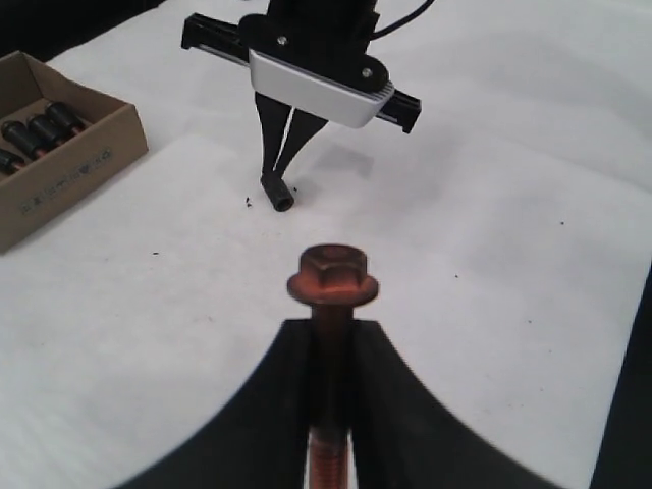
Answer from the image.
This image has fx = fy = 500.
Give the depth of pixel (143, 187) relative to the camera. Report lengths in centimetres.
42.5cm.
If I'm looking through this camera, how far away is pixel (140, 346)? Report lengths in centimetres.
32.6cm.
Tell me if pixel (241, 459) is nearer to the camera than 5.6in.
Yep.
